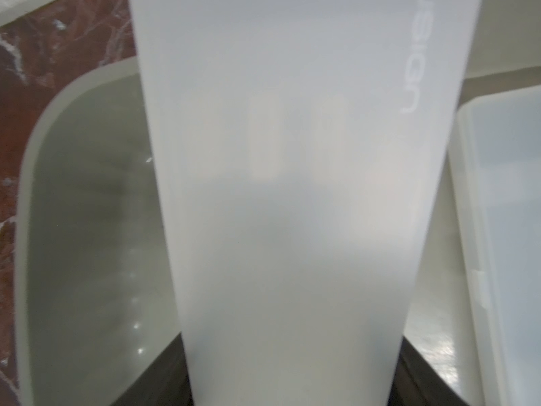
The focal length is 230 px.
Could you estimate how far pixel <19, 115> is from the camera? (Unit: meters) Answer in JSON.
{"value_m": 0.223}
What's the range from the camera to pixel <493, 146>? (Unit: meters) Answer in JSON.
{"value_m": 0.129}
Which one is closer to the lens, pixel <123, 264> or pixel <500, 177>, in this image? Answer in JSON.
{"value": "pixel <500, 177>"}
